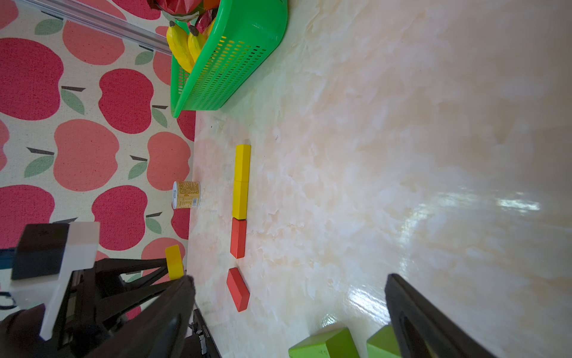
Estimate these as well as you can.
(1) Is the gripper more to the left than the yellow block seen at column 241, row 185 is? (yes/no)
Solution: No.
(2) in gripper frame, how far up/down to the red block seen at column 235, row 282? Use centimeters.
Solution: Down by 21.7 centimeters.
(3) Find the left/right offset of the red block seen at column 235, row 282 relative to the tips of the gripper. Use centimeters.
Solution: Left by 8.7 centimeters.
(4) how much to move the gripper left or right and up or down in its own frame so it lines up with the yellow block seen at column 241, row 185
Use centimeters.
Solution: Left by 7.8 centimeters; down by 8.2 centimeters.
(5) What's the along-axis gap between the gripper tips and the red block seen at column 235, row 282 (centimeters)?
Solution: Approximately 16.5 centimeters.
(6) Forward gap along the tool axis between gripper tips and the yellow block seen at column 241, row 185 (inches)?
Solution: Approximately 9.3 inches.
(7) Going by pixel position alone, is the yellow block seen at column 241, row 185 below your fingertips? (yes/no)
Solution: No.
